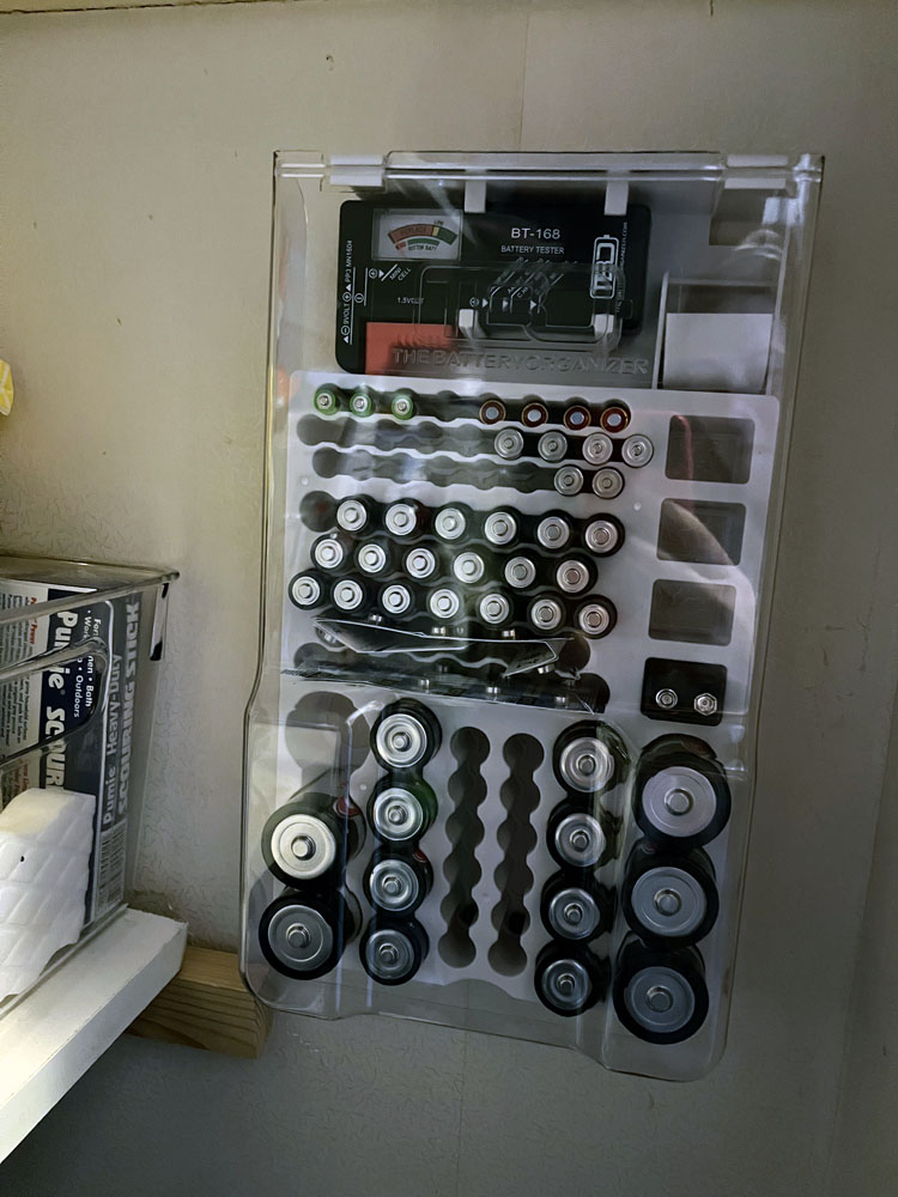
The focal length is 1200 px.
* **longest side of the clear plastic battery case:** 320mm
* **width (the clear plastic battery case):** 182mm
